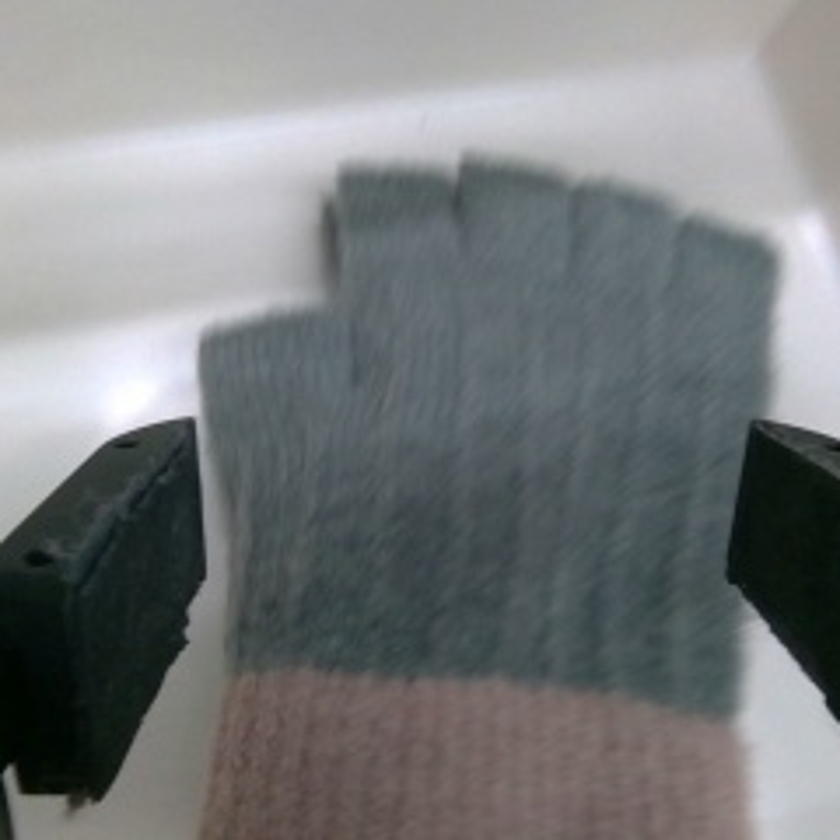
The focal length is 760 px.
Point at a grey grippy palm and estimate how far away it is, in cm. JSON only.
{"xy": [477, 425], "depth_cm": 16.4}
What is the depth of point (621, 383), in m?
0.168
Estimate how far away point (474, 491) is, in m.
0.161
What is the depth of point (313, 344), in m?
0.165
